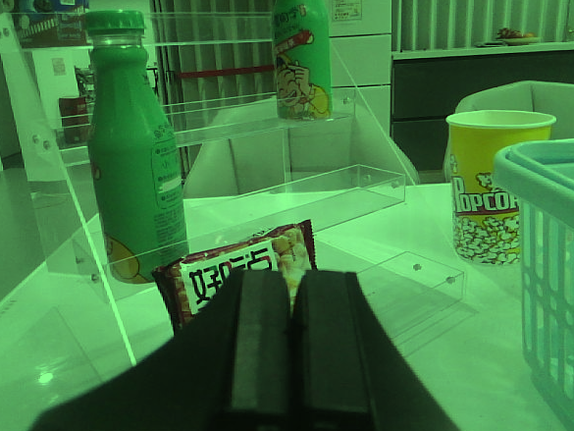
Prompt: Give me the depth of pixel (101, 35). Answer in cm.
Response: 33.6

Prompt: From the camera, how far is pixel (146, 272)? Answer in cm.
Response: 38.1

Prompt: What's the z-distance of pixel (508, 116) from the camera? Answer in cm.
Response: 61.0

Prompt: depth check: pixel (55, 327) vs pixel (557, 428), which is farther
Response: pixel (55, 327)

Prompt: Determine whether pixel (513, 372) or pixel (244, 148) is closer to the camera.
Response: pixel (513, 372)

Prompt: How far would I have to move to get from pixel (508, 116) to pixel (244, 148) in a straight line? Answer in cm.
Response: 60.3

